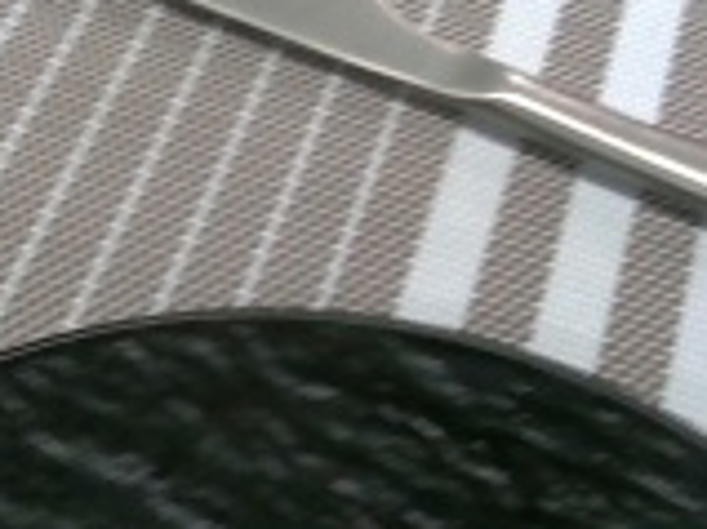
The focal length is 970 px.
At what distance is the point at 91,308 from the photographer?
159mm

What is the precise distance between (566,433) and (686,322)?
0.04 metres

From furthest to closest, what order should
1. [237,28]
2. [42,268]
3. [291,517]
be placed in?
[237,28] > [42,268] > [291,517]

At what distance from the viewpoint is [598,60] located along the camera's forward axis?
0.19 meters

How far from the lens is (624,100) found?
0.18m

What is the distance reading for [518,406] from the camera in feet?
0.45

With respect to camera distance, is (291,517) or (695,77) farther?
(695,77)

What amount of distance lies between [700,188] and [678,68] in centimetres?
2.8

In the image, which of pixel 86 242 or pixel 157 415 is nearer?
pixel 157 415

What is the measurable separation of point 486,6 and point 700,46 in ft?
0.13

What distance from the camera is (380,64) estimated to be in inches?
7.13

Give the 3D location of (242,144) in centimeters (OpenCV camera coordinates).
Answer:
(-2.1, -2.2, 17.5)

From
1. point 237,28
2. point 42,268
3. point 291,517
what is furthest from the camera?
point 237,28

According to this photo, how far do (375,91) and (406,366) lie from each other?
65 mm

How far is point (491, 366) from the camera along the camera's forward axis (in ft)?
0.45

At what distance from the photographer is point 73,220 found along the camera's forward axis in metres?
0.17

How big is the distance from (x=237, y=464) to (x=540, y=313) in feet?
0.20

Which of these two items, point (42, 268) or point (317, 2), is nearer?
point (42, 268)

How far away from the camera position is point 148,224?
0.17 m

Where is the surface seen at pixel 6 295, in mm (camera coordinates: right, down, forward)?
(-59, 5, 159)

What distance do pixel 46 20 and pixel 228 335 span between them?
86 mm

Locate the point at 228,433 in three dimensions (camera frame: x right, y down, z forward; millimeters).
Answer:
(-18, 24, 134)

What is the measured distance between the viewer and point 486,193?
174 mm
